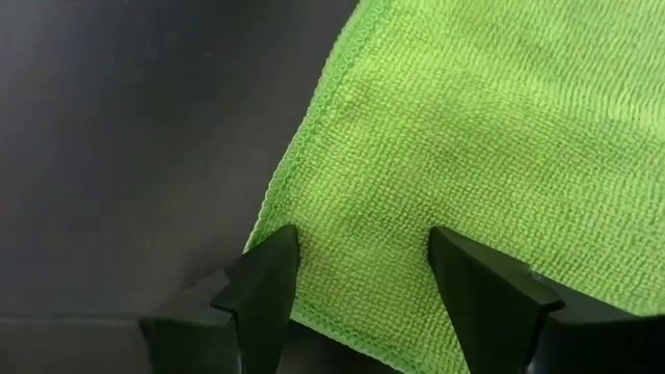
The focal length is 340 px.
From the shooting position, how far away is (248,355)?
0.064m

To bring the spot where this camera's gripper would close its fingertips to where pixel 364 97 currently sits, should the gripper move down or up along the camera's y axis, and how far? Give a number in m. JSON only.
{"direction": "up", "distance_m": 0.051}

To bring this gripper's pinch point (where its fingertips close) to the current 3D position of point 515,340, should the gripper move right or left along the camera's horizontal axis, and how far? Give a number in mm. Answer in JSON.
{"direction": "right", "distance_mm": 26}

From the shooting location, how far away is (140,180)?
4.45 inches

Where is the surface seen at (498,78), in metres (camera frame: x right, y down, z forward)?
(0.058, -0.039, 0.118)

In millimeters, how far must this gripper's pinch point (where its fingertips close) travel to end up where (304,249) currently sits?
20

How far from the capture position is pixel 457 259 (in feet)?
0.293

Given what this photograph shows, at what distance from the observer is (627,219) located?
4.38 inches

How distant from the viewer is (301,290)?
11.0 cm

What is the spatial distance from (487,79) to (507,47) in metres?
0.015

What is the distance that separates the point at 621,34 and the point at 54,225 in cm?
20.8

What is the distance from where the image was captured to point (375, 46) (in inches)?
4.69

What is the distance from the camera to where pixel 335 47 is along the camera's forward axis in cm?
11.9

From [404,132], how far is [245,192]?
5.8cm

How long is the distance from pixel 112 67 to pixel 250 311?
10.5 cm

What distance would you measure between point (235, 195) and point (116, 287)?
4.9 centimetres

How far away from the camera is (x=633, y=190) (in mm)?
112

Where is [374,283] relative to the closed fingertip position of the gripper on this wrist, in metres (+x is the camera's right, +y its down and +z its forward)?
(0.003, 0.012, 0.001)

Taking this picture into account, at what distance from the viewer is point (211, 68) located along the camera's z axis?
11.8cm

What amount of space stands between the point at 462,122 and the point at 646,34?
0.075m

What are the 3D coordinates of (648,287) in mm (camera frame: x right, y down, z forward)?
(103, 32, 109)

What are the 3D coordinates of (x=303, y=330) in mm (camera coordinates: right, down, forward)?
(-10, 47, 111)
